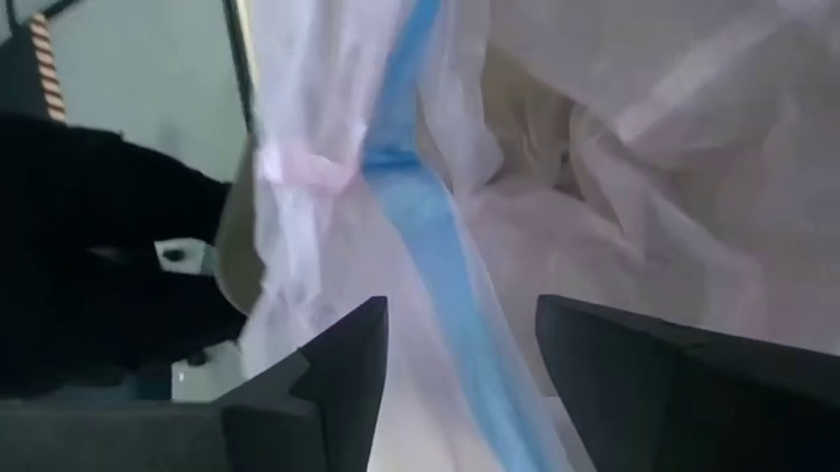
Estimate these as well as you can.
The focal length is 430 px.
Q1. my fingertips and the blue strip near x=440, y=281, less than 1.1 cm apart? (yes/no)
A1. No

